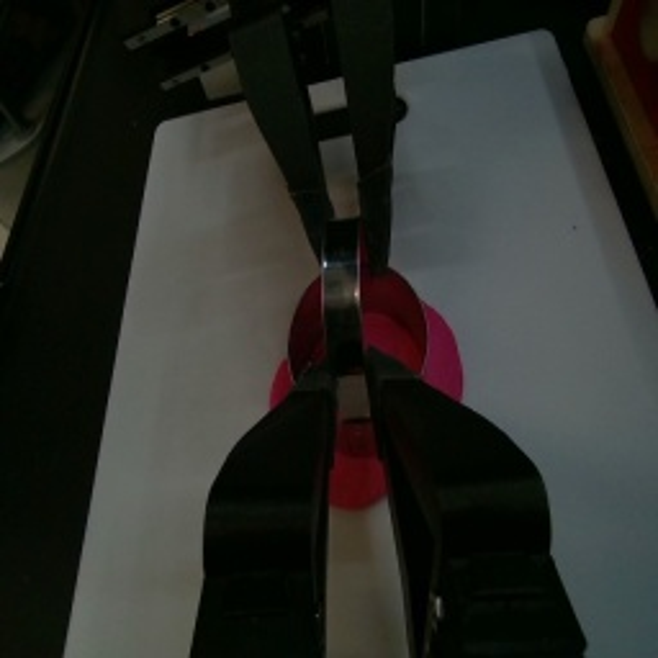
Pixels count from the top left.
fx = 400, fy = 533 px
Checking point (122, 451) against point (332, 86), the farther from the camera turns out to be point (332, 86).
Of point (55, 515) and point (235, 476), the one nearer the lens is point (235, 476).
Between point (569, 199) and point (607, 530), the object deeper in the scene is point (569, 199).
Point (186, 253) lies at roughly 24.8 centimetres from the camera.
